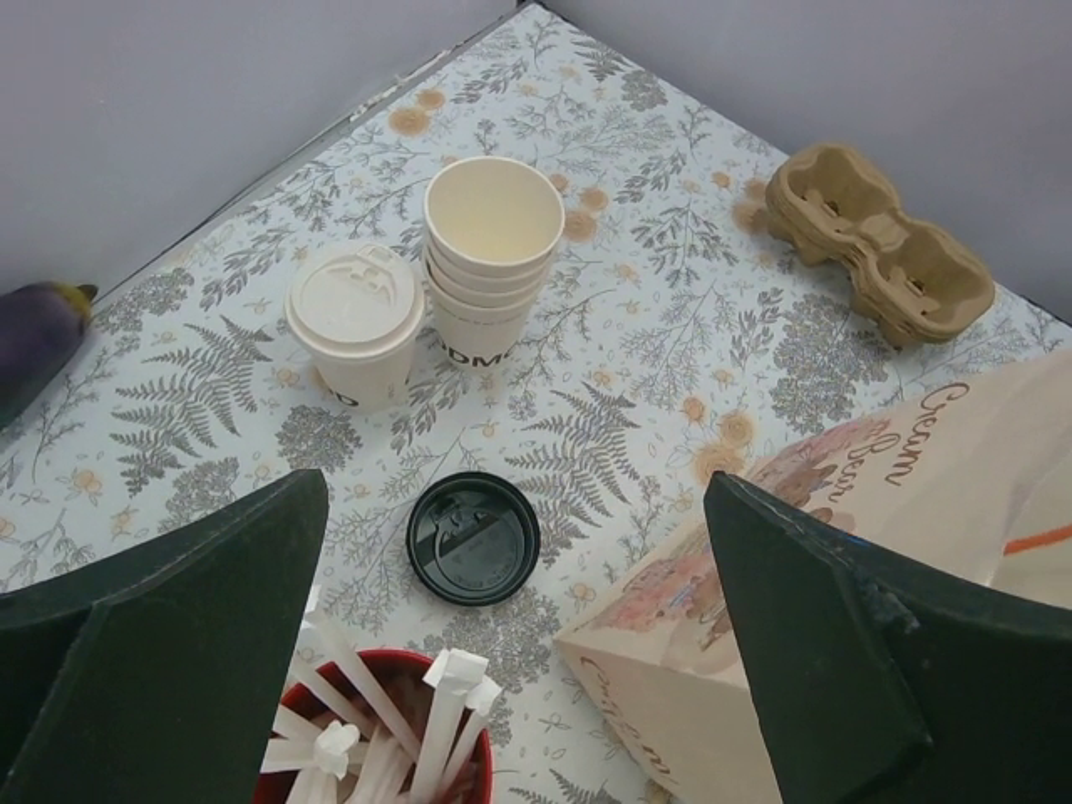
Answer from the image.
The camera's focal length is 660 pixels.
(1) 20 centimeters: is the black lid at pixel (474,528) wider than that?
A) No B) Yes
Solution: A
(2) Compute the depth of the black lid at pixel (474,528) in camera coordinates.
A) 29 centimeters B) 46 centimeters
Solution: B
